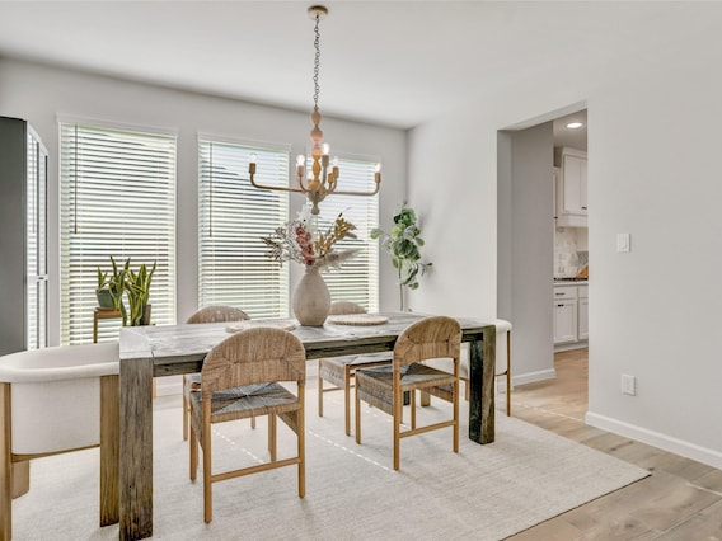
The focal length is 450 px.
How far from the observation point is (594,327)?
3.21 meters

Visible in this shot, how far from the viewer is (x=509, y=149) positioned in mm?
4059

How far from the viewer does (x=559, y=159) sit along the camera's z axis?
5.92 metres

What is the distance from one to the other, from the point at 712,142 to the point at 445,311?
2653 millimetres

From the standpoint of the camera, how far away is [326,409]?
354cm

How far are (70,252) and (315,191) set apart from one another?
226 centimetres

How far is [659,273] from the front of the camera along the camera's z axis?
2794 millimetres

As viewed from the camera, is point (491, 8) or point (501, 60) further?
point (501, 60)

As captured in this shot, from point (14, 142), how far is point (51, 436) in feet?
5.70

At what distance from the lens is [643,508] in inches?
82.1

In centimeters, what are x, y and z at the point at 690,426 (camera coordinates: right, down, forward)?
(193, 91, 264)

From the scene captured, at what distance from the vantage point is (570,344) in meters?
5.82

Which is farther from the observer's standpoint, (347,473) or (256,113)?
(256,113)

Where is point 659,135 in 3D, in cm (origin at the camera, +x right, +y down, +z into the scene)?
(185, -84, 280)

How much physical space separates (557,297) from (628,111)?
3.02m

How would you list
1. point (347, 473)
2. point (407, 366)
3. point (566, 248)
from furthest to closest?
point (566, 248)
point (407, 366)
point (347, 473)

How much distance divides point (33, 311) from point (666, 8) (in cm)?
428

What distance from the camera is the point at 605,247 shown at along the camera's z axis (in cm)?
314

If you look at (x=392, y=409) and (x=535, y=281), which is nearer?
(x=392, y=409)

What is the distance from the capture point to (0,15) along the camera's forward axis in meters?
2.80

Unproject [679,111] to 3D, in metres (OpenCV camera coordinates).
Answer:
(1.90, -0.95, 2.69)

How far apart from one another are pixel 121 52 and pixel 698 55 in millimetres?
3740

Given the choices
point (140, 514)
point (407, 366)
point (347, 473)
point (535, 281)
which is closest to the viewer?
point (140, 514)
